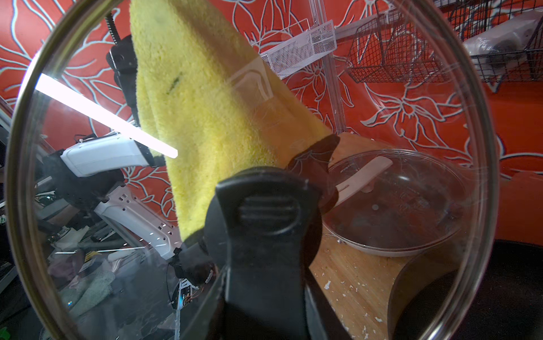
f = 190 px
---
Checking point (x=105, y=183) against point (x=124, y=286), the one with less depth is point (x=105, y=183).
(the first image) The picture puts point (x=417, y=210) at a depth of 0.451m.
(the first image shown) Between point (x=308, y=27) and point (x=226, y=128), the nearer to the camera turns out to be point (x=226, y=128).
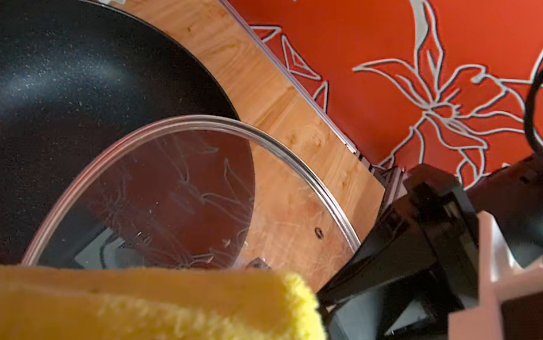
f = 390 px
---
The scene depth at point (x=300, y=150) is 0.636m.
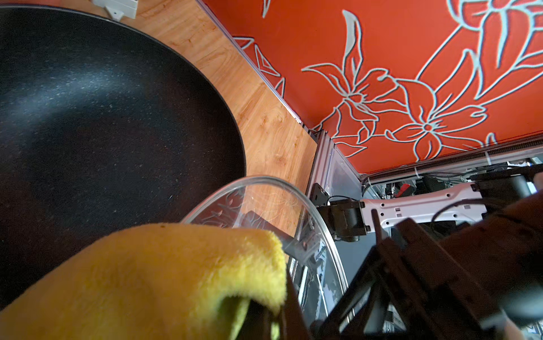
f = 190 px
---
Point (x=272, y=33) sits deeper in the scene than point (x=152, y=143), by 0.219m.
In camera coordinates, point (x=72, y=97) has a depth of 0.240m.
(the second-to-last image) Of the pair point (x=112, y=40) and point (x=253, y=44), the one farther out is point (x=253, y=44).
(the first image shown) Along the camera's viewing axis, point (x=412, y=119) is 0.613m out.
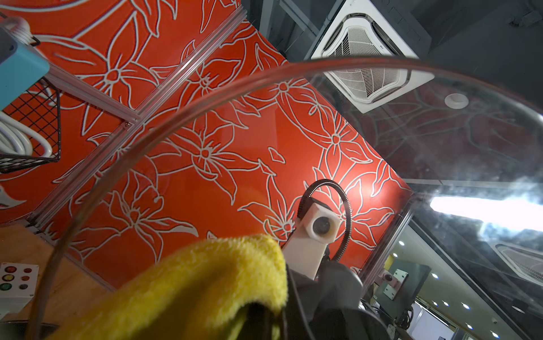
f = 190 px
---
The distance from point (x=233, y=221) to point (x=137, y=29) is 0.583m.
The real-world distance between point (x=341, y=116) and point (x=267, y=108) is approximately 0.310m.
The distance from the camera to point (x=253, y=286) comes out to 0.073m.
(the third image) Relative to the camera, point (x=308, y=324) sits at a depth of 0.287m.
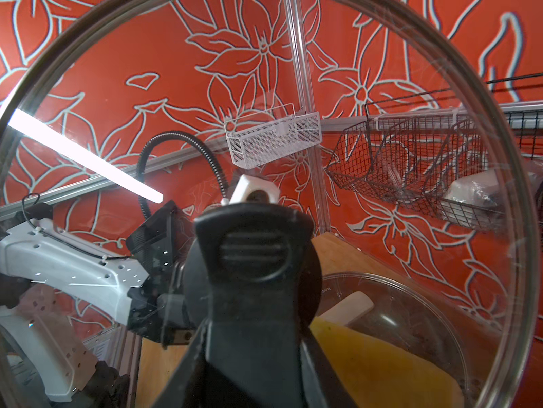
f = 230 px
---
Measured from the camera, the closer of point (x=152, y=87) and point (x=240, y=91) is point (x=152, y=87).
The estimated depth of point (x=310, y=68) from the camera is 0.744m.
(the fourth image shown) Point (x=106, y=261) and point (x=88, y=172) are 0.279m apart.
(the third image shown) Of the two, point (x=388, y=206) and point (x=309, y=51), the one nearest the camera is point (x=388, y=206).
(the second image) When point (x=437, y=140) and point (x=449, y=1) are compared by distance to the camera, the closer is point (x=449, y=1).
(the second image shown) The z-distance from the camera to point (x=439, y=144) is 0.726m.
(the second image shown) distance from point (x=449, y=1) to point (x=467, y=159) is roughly 0.290m
